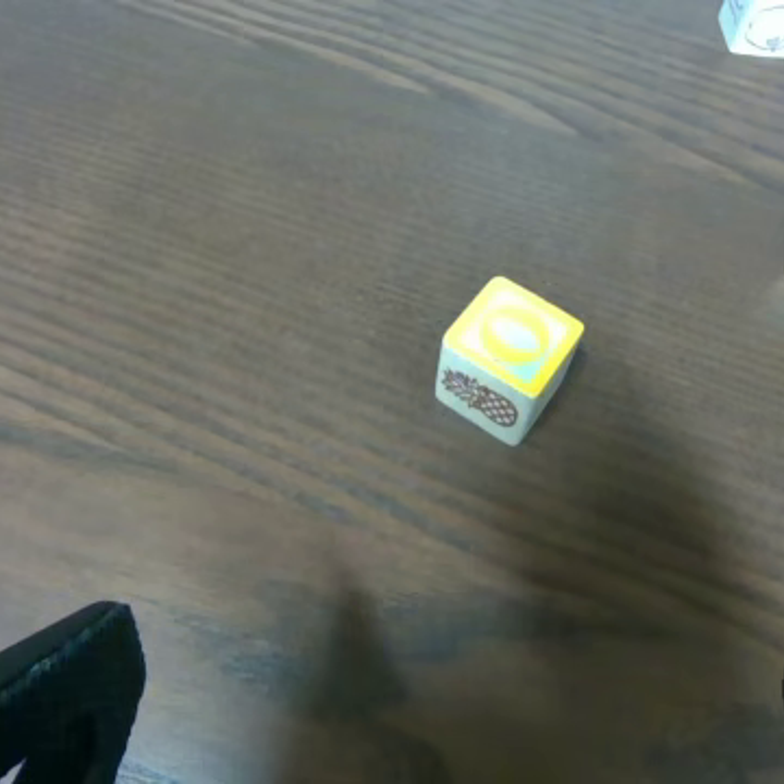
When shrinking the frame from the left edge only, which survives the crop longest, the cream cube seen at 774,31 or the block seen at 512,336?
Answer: the cream cube
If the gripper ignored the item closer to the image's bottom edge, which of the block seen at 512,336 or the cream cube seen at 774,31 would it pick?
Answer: the cream cube
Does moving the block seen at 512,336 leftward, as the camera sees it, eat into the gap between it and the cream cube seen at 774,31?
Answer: no
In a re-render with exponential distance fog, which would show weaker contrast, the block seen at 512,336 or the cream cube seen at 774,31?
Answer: the cream cube
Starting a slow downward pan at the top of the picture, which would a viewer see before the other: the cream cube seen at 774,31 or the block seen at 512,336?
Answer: the cream cube
